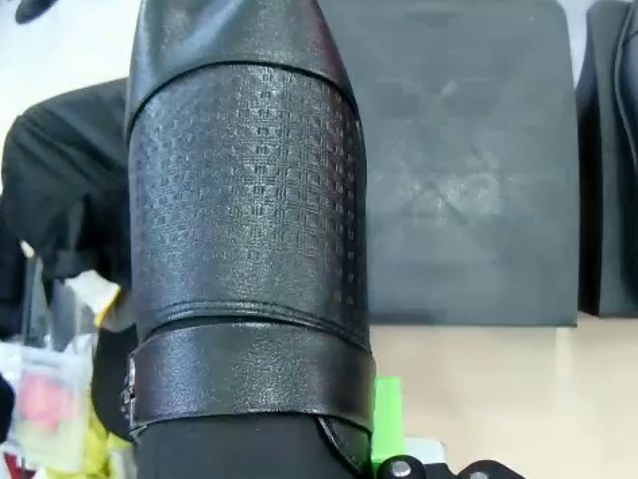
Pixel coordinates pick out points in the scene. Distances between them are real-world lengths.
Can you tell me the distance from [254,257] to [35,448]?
4.784 feet

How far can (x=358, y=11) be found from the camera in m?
0.335

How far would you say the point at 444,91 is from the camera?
323 mm

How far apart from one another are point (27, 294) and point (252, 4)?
4.751 ft

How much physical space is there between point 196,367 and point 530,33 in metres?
0.329

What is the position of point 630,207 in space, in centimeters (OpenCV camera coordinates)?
(21.5, -2.6, 29.3)

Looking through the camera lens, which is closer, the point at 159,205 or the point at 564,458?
the point at 159,205

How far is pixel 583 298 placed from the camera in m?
0.331

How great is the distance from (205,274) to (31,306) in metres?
1.439

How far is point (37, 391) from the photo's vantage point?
47.46 inches

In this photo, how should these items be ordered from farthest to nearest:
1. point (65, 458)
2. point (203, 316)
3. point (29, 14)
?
point (29, 14) > point (65, 458) > point (203, 316)

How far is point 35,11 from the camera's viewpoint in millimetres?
2004

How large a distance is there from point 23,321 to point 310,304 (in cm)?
147.8

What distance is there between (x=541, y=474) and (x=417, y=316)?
0.173 meters

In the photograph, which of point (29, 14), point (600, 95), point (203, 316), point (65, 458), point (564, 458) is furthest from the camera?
point (29, 14)

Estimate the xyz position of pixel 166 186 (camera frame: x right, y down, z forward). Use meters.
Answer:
(-0.038, -0.013, 0.119)

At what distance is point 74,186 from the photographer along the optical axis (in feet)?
2.435

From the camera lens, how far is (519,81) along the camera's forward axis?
0.313 metres

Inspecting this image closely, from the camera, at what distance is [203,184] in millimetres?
115

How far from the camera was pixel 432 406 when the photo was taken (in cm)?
36.2

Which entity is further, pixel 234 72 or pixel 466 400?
pixel 466 400

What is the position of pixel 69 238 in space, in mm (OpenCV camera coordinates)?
(-425, -9, 763)
